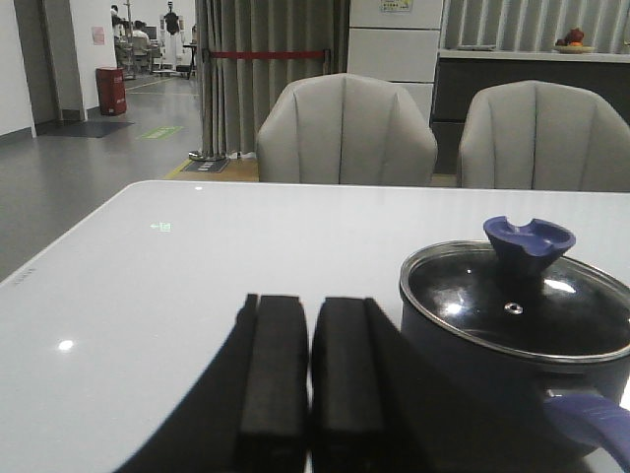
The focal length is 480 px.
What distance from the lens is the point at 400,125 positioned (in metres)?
1.32

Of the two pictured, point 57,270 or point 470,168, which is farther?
point 470,168

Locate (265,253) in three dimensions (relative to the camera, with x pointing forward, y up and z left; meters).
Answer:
(0.624, -0.051, 0.066)

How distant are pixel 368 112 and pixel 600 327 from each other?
1.10 metres

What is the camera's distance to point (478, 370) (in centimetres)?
30.5

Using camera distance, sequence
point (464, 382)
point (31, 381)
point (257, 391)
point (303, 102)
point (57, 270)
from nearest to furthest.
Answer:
1. point (257, 391)
2. point (464, 382)
3. point (31, 381)
4. point (57, 270)
5. point (303, 102)

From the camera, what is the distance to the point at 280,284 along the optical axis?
54.8cm

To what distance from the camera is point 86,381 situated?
38.9cm

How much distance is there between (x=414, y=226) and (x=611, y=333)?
1.374ft

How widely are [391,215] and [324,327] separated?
67.7cm

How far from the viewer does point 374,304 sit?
0.11m

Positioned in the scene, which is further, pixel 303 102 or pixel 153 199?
pixel 303 102

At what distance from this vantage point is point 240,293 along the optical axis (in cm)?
52.7

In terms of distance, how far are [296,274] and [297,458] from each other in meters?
0.50

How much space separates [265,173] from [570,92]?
0.86 meters

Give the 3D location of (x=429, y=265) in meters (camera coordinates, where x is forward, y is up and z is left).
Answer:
(0.403, -0.042, -0.095)

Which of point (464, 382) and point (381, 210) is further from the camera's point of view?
point (381, 210)

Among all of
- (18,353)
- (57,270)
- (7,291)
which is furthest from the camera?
(57,270)

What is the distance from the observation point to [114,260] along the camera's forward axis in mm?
593

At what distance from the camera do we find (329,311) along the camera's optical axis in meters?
0.11

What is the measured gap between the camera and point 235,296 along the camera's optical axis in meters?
0.52

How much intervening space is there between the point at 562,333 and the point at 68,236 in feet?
1.97

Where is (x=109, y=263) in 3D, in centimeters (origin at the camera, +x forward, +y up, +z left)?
(58.5, -5.9, 24.8)
